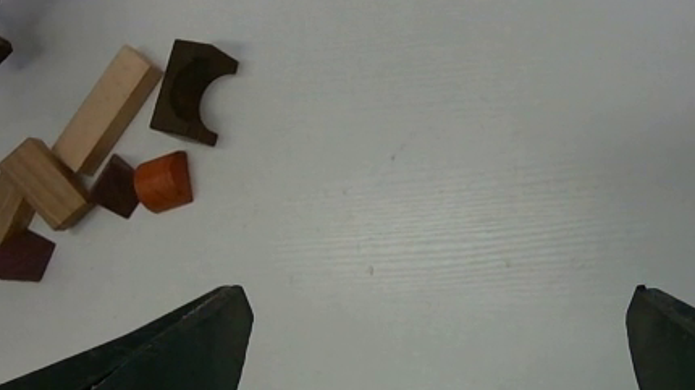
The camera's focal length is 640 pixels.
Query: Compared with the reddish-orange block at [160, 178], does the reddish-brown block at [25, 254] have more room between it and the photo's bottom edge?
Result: No.
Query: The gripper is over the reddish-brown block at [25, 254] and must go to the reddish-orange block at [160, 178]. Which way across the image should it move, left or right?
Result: Right.
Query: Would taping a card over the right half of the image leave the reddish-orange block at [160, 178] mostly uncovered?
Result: Yes.
